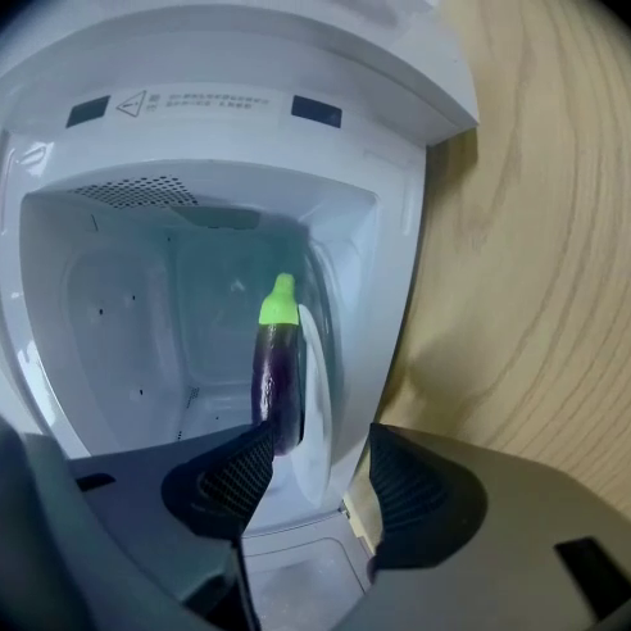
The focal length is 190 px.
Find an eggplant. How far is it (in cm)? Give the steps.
Location: (277, 380)
Edge pixels: (253, 364), (298, 364)
Size in pixels = 298 - 253 = 45 px
Real size: about 2.9 cm
Depth = focal length * real size / size in pixels = 190 * 2.9 / 45 = 12.2 cm
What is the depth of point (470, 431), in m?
0.088
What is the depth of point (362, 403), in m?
0.129
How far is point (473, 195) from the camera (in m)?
0.077
